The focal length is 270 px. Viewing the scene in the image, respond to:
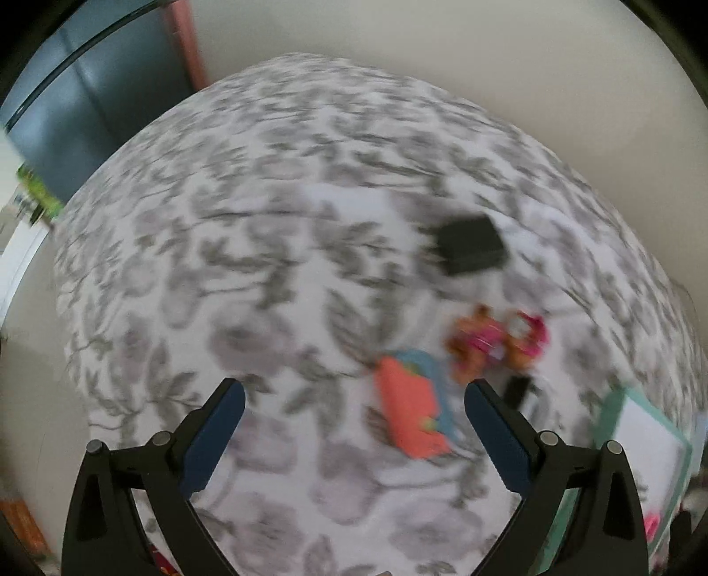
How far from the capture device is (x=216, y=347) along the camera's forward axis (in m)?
0.192

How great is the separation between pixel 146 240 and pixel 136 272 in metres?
0.041

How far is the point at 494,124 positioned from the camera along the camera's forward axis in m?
0.303

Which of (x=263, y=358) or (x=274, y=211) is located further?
(x=274, y=211)

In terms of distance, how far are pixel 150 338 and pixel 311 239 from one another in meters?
0.174

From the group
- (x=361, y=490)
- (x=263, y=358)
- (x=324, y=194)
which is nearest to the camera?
(x=361, y=490)

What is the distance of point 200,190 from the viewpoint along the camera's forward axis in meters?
0.257

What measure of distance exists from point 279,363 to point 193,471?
12.8 centimetres

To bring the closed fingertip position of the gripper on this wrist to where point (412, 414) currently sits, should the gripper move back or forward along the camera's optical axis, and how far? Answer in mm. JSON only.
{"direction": "forward", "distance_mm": 25}

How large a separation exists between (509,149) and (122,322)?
50.4 cm

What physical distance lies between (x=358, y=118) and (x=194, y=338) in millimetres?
324

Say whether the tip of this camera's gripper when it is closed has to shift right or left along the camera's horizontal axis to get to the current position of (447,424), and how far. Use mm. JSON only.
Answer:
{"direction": "right", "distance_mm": 61}

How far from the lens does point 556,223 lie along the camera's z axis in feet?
0.760

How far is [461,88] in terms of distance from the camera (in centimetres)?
33.3

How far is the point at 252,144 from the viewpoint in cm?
28.5

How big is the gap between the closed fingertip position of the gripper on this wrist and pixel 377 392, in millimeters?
59

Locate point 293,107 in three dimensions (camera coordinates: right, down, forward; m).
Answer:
(-0.088, -0.291, 0.318)

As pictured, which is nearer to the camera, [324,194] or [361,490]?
[361,490]

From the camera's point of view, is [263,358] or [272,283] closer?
[263,358]

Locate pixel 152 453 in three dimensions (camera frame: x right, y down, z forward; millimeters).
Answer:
(-59, 44, 55)

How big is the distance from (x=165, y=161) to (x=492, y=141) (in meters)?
0.466

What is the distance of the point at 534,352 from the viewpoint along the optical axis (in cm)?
15.8

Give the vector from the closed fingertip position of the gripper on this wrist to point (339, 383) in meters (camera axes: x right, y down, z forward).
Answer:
(-0.009, 0.020, 0.052)

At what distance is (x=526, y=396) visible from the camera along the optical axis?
146 millimetres

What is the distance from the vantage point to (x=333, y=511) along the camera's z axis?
14.9cm

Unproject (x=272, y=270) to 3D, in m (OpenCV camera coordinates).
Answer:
(-0.066, -0.028, 0.215)

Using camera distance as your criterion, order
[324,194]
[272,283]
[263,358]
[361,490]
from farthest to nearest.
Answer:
[324,194] > [272,283] > [263,358] > [361,490]
